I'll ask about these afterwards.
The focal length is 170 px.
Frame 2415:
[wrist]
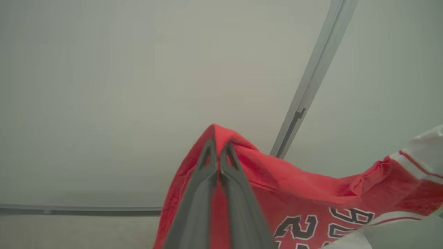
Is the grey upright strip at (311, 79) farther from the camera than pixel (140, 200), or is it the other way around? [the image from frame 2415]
Pixel (140, 200).
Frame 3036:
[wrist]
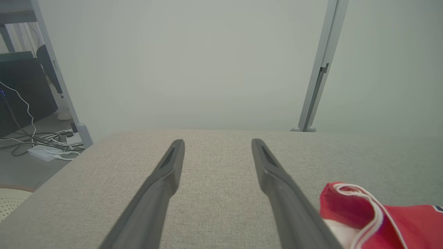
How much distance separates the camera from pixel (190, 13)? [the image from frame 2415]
Approx. 33.3 cm.
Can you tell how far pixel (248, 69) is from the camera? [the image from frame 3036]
Approx. 62.3 cm.
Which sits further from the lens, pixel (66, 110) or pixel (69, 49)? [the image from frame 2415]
Pixel (66, 110).
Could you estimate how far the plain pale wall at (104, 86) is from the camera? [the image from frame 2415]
Approx. 36.0 cm.
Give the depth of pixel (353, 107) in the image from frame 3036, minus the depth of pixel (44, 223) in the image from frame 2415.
42.6 cm.
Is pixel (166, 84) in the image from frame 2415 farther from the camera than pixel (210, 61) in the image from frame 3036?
No.
